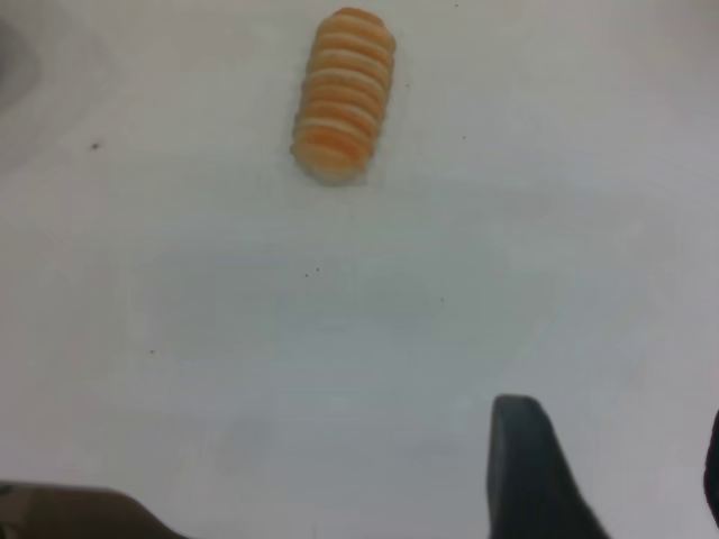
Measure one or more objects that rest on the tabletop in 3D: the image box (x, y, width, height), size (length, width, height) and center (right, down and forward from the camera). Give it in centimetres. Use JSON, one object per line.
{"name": "orange striped bread roll", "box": [292, 8, 103, 175], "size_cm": [13.7, 6.1, 4.3], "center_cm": [-1.0, -12.8, 51.1]}

